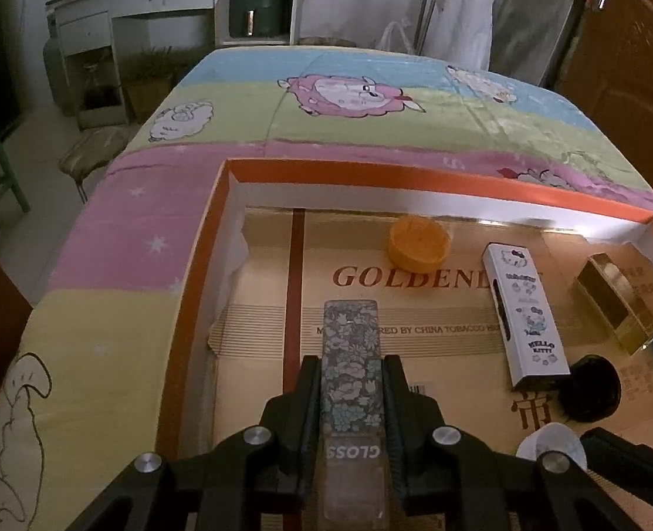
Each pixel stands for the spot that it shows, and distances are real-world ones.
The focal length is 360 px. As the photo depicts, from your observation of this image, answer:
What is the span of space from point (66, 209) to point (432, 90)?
4.471 ft

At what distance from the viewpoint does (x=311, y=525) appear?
0.309 feet

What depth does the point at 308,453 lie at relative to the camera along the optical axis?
0.077 metres

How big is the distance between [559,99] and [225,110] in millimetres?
478

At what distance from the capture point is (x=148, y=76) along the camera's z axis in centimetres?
140.2

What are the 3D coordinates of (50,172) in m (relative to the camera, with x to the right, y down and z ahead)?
(-1.285, -0.432, 1.267)

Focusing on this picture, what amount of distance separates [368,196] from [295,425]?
0.128m

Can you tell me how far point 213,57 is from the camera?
0.385 m

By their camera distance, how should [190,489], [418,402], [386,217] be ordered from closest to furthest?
[190,489], [418,402], [386,217]

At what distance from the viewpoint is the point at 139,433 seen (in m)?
0.110

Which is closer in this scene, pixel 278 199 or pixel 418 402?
pixel 418 402

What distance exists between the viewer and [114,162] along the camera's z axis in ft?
0.718

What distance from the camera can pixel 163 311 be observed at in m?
0.146

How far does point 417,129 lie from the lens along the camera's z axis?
0.887 feet

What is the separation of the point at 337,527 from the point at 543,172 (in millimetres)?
289

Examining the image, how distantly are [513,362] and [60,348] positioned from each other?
0.641 ft

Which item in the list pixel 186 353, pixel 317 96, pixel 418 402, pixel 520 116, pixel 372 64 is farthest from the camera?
pixel 372 64

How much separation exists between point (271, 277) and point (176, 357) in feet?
0.206

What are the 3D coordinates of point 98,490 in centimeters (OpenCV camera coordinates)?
(-8.6, 8.1, 9.3)

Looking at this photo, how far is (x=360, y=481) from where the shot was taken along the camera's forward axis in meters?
0.088

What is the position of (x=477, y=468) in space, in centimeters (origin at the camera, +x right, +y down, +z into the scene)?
(3.2, 4.3, 6.3)

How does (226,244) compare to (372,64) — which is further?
(372,64)

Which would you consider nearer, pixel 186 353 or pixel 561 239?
pixel 186 353
